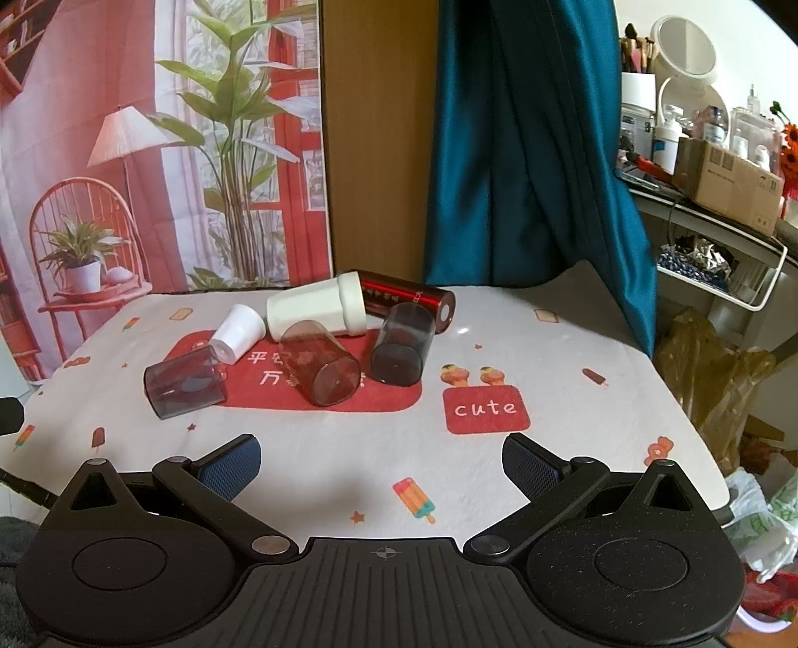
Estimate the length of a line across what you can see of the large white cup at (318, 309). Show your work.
True size ≈ 13.4 cm
Endpoints: (266, 319), (363, 301)
Size in the image = √((363 − 266)² + (319 − 301)²) = 99 px
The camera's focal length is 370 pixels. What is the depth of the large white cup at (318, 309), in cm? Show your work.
Depth = focal length × true size / size in the image = 370 × 13.4 / 99 = 50.1 cm
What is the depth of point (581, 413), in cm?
38.1
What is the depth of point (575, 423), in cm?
37.1
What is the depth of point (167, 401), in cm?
37.4
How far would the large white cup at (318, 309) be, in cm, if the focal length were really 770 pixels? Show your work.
Depth = focal length × true size / size in the image = 770 × 13.4 / 99 = 104.2 cm
